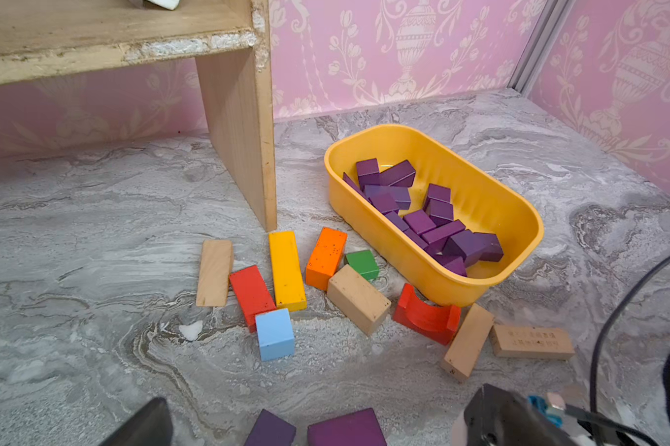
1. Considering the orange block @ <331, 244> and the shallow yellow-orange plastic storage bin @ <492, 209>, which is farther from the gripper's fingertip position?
The shallow yellow-orange plastic storage bin.
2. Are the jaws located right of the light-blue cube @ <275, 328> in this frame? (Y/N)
Y.
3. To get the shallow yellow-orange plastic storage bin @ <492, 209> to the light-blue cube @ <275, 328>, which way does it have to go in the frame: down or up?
Down.
